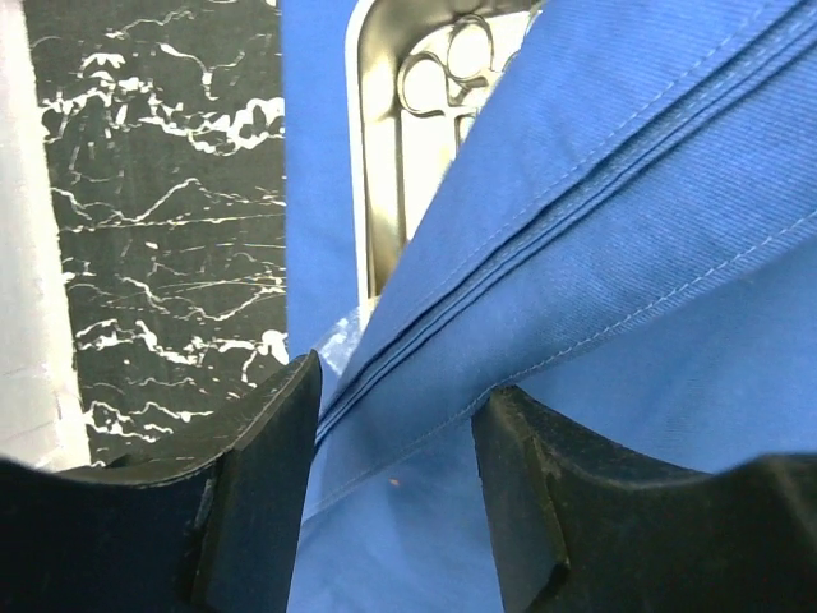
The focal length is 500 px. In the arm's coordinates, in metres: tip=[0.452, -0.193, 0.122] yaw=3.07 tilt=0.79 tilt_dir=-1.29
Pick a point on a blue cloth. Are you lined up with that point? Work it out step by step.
Blue cloth: at (626, 271)
Spot straight below the gripper: (393, 373)
Error right in the image ~ 0.060 m
Error up in the image ~ 0.033 m
Image right, in the arm's axes = (cos(yaw), sin(yaw)) = (cos(3.07), sin(3.07)) = (-0.997, 0.072)
Image up, in the arm's axes = (-sin(yaw), cos(yaw)) = (-0.072, -0.997)
Move = error right * image right + error up * image up = 0.060 * (-0.997, 0.072) + 0.033 * (-0.072, -0.997) = (-0.062, -0.029) m
Target = tip + move = (0.452, -0.193) + (-0.062, -0.029) = (0.390, -0.222) m
Length of the move = sqrt((-0.062)**2 + (-0.029)**2) = 0.068 m
Lined up (within 0.02 m)? 0.068 >= 0.02, so no
